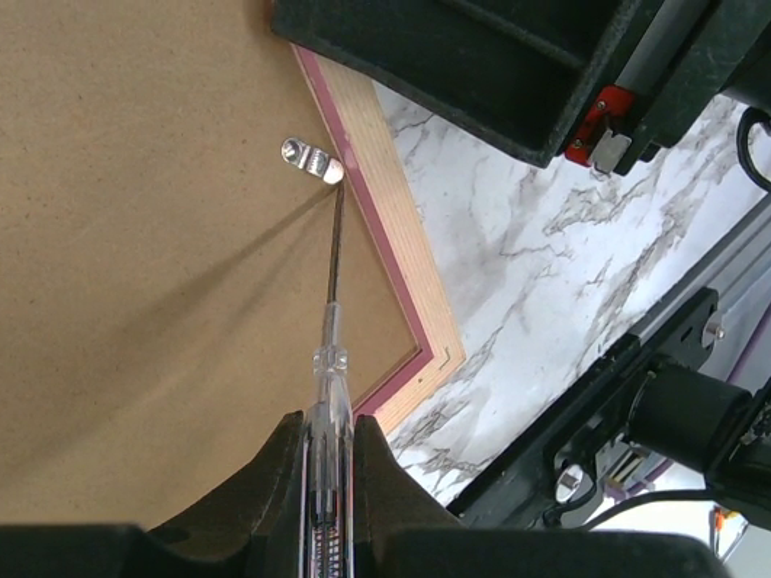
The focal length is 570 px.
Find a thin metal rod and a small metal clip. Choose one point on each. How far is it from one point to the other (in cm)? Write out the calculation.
Thin metal rod: pixel (339, 206), depth: about 18.8 cm
Small metal clip: pixel (309, 159), depth: about 17.6 cm
Difference in the image plane: about 1.4 cm
Depth difference = 18.8 - 17.6 = 1.2 cm
Total distance = sqrt(difference in the image plane^2 + depth difference^2) = sqrt(1.4^2 + 1.2^2) = 1.8 cm
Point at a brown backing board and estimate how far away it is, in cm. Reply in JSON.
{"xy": [109, 246], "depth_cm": 15.1}
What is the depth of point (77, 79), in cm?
13.2
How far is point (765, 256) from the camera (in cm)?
47.7
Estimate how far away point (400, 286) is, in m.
0.211
